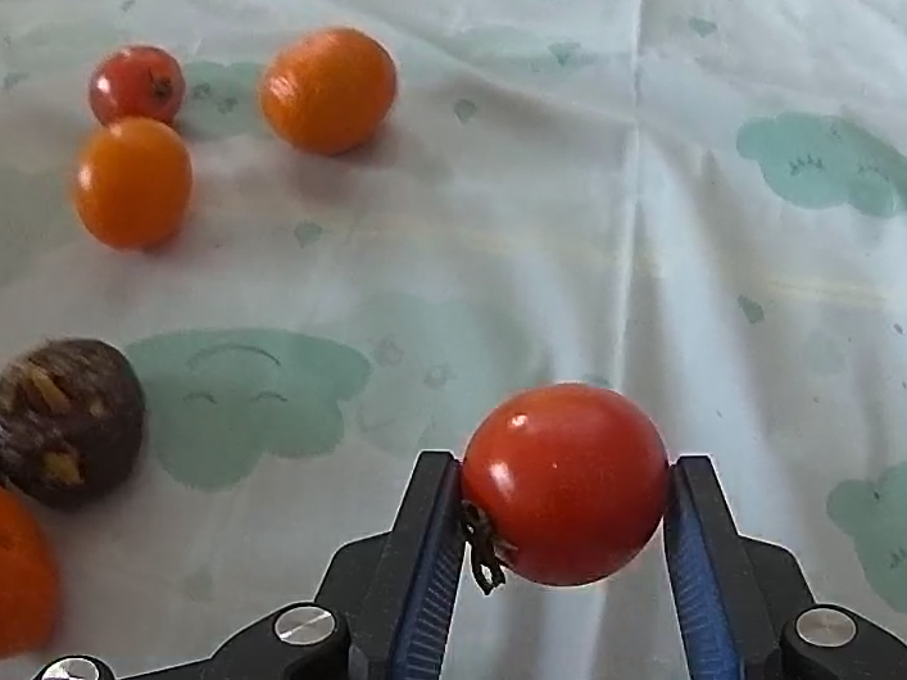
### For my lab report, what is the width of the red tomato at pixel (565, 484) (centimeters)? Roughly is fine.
3 centimeters

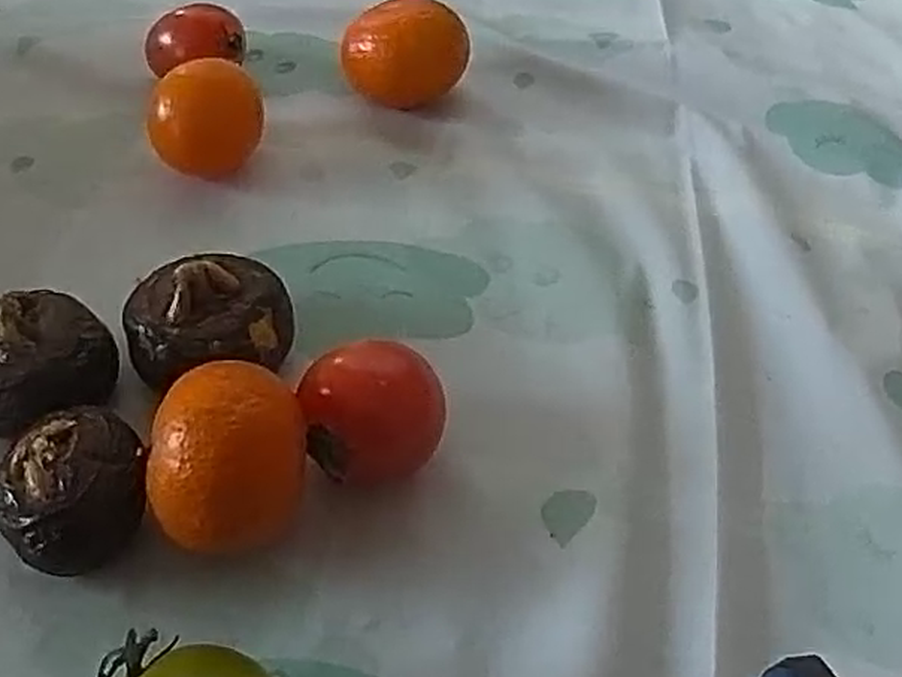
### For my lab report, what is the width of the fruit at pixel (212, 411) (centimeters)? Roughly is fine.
3 centimeters

